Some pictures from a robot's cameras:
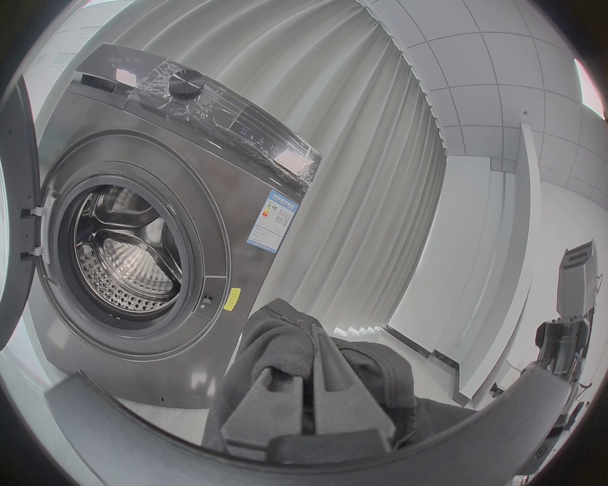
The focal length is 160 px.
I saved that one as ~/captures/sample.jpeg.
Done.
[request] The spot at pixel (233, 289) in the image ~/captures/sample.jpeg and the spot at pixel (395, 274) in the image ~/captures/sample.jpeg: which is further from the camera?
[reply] spot at pixel (395, 274) in the image ~/captures/sample.jpeg
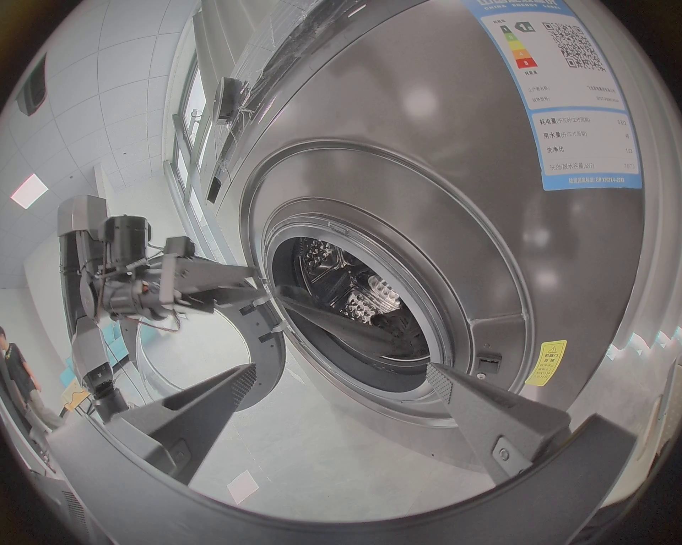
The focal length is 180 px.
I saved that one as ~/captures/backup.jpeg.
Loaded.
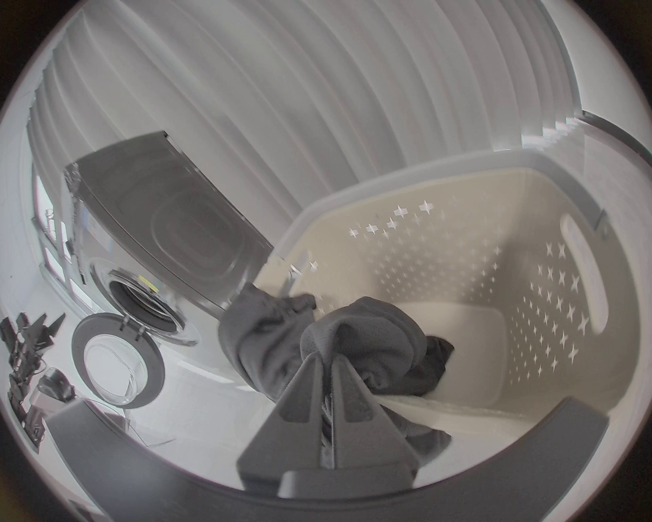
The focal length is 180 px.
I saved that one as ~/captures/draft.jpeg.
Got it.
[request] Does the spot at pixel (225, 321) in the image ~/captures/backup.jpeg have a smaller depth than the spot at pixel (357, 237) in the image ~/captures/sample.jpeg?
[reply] yes
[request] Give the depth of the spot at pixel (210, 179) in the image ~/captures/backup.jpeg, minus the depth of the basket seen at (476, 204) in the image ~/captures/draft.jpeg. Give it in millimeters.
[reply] 84
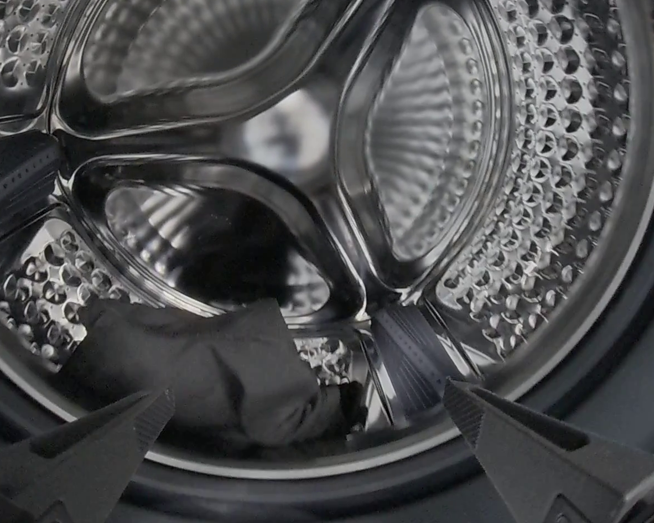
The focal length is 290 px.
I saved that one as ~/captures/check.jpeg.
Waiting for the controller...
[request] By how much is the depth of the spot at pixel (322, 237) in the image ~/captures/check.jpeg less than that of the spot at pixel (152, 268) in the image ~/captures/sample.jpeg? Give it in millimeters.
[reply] 129
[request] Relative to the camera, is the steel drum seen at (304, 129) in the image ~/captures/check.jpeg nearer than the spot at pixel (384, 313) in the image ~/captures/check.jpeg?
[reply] yes
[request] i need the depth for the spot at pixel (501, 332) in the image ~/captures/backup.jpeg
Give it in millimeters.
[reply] 104
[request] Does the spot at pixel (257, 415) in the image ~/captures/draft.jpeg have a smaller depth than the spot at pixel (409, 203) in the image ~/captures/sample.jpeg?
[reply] yes
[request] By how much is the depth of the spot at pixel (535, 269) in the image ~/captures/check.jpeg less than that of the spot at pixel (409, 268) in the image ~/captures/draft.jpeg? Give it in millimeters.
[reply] 106
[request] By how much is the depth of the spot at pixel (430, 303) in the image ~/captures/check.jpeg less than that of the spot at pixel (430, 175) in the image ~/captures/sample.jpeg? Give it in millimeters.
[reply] 1205
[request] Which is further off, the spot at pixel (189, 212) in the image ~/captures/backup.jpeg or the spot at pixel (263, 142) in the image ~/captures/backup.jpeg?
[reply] spot at pixel (189, 212) in the image ~/captures/backup.jpeg
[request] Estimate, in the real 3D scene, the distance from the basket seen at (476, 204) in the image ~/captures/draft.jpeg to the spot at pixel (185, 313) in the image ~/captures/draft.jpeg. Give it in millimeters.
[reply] 646
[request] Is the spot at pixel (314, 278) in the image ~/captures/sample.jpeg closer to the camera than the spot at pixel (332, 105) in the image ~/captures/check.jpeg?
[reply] no
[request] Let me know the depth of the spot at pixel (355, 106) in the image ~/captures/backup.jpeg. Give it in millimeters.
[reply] 89
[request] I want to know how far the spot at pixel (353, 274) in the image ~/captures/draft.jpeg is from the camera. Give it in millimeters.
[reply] 386
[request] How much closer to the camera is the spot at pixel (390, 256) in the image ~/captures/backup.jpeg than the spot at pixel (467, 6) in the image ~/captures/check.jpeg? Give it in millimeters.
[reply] 71
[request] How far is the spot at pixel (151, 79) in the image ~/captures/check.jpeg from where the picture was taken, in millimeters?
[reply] 204
